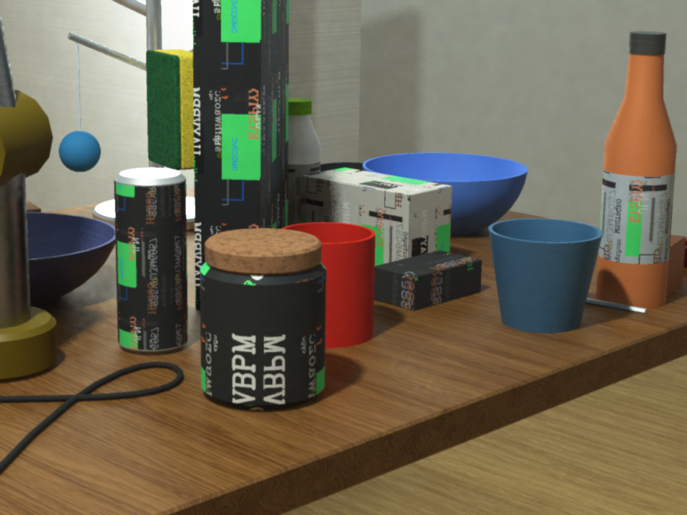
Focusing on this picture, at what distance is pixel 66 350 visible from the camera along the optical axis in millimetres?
1056

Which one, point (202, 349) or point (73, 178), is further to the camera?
point (73, 178)

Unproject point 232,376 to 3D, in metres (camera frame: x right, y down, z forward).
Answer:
(-0.074, 0.079, 0.927)

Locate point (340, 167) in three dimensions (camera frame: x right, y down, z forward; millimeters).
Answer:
(-3, -108, 1668)

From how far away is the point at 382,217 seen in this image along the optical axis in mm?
1284

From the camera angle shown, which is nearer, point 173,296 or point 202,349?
point 202,349

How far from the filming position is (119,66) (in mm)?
2493

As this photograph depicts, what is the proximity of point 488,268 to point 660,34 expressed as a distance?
0.29m

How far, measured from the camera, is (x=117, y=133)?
99.50 inches

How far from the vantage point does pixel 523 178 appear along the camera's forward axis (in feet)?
4.73

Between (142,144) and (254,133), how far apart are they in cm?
138.7

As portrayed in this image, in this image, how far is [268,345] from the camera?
36.13 inches

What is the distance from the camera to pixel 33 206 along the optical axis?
1.32 meters

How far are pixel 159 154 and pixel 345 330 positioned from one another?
396mm

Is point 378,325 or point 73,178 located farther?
point 73,178

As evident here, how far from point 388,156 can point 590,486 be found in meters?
1.49

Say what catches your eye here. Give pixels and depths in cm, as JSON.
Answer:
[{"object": "ball", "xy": [79, 151], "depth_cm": 142.5}]

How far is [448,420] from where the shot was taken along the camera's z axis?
3.096ft
